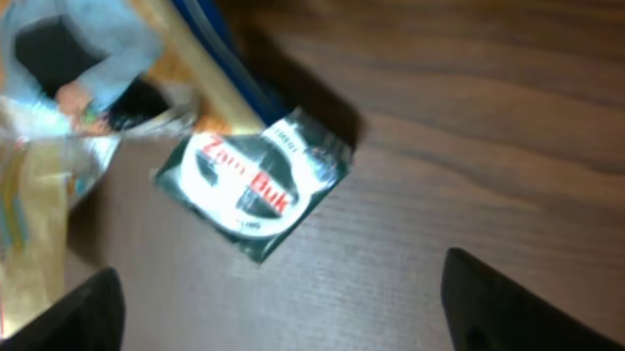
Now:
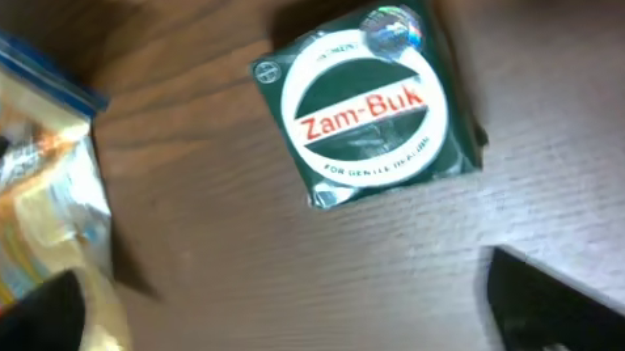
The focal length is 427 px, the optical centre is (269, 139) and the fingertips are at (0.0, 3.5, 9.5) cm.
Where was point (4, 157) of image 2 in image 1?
[153, 120]
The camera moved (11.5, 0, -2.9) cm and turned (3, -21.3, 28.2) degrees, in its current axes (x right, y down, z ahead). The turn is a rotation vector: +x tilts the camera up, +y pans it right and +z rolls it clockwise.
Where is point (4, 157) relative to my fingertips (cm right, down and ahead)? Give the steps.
In image 1: (153, 120)
Lens distortion: small
Corrected for the turn = (153, 120) rotated by (-3, 21.3, -28.2) degrees = (318, 159)
Shift in x = 318 - 4 = 314 px
Pixels from centre = 318 - 269 = 49 px
Depth = (focal length * move right - pixels from centre * move ahead) / shift = (427 * 11.5 - 49 * (-2.9)) / 314 = (4910.5 - (-142.1)) / 314 = 5052.6 / 314 = 16.1 cm
Right of the camera = (x - centre x) * depth / focal length = (4 - 269) * 16.1 / 427 = -10.0 cm
Down from the camera = (y - centre y) * depth / focal length = (157 - 139) * 16.1 / 427 = 0.7 cm
From the fingertips = (right, down, depth) - fingertips = (-10.0, 0.7, 16.1) - (0.0, 3.5, 9.5) = (-10.0, -2.8, 6.6) cm
Between the fingers? no
